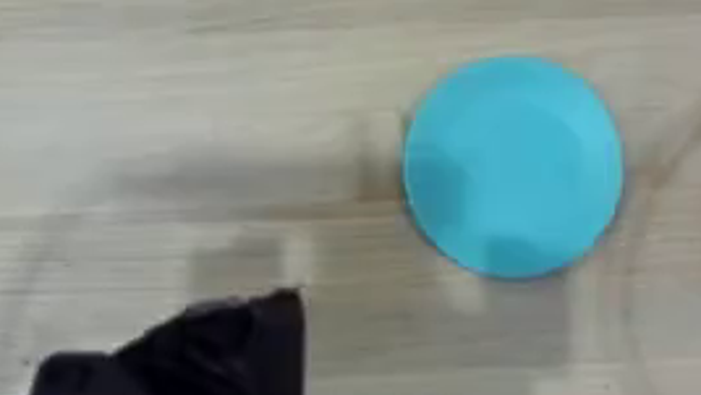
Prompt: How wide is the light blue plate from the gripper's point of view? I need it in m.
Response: 0.113 meters

